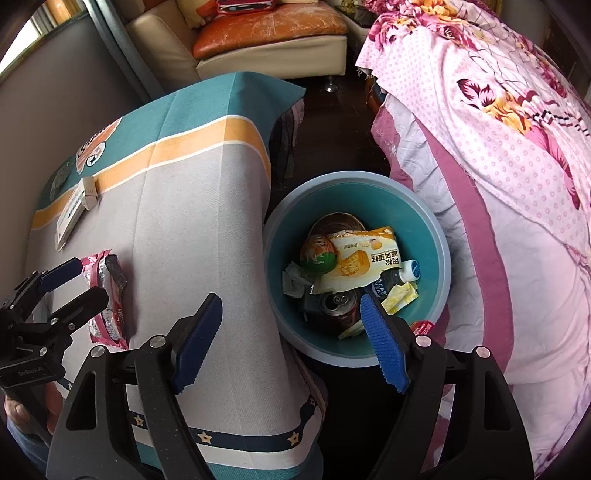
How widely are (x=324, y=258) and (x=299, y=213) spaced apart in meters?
0.069

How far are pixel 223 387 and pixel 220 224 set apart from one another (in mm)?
152

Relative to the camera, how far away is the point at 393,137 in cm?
47.0

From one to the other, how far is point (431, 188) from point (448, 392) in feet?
1.236

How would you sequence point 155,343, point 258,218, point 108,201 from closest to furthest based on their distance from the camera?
point 155,343 < point 258,218 < point 108,201

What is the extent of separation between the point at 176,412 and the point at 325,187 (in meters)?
0.279

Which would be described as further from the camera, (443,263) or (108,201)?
(108,201)

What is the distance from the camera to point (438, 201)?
33.2cm

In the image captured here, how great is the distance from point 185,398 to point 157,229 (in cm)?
18.0

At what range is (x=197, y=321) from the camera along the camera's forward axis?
0.086m

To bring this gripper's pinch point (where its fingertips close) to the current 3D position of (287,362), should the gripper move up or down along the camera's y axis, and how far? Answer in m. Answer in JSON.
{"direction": "down", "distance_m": 0.089}

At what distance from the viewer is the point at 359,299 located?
11.61 inches

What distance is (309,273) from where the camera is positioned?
12.33 inches

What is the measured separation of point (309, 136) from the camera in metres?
0.927

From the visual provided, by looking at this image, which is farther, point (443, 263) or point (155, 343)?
point (443, 263)

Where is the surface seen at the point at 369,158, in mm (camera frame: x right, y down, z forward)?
(310, -320, 839)

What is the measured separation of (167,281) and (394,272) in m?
0.281

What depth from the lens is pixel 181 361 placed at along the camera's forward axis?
2.49 inches

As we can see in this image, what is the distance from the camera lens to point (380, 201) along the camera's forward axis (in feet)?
0.976

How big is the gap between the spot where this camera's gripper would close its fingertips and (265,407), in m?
0.113

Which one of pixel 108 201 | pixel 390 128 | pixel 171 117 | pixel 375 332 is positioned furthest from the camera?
pixel 390 128

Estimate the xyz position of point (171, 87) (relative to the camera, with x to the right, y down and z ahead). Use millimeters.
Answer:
(-529, -661, 732)

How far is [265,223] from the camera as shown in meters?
0.266

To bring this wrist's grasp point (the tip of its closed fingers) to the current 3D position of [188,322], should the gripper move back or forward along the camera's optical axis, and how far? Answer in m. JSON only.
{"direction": "back", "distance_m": 0.044}

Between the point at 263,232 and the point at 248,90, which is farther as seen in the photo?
the point at 248,90

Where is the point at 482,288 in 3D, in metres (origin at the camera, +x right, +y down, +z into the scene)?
(0.269, 0.071, 0.230)

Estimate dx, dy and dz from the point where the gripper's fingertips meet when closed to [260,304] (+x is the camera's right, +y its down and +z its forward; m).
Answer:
(-0.028, 0.020, 0.059)
